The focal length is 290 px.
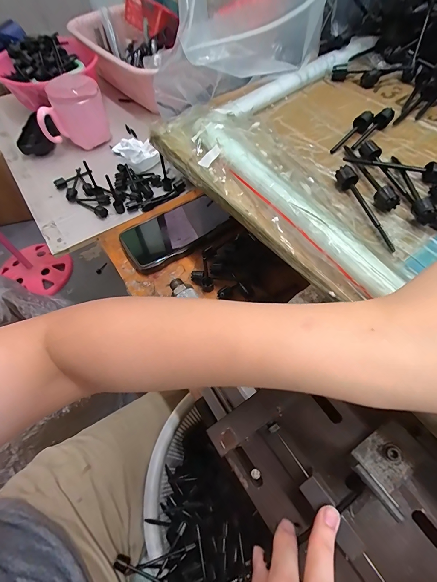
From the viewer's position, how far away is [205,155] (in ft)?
0.920

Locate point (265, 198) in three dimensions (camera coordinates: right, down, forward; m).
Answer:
(0.039, -0.078, 0.245)

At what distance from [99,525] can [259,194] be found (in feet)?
1.395

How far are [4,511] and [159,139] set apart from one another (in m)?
0.458

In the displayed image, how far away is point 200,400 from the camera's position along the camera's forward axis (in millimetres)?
284

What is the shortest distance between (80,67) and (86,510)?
2.284 ft

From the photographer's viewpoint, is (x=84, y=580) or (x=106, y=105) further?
(x=106, y=105)

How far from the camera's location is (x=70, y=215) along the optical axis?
440mm

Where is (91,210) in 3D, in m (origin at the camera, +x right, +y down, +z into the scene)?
(-0.192, -0.123, 0.442)

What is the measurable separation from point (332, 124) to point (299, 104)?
0.167 feet

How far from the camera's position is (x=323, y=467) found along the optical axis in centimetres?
23.6

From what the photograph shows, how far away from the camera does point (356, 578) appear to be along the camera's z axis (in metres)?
0.210

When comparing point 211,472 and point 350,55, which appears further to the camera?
point 211,472

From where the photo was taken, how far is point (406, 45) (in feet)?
1.170

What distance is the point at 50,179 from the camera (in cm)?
47.1

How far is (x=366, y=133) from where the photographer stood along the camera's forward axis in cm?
29.0

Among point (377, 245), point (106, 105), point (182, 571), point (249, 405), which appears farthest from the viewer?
point (106, 105)

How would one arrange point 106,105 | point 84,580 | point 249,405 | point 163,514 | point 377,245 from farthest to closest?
point 106,105 → point 163,514 → point 84,580 → point 377,245 → point 249,405

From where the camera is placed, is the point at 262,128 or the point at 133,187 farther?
the point at 133,187

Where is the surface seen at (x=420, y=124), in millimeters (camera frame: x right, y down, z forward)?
(210, -173, 302)

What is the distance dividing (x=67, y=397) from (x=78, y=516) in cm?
26.3

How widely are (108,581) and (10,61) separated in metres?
0.831

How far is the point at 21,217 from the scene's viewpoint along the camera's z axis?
4.771 ft
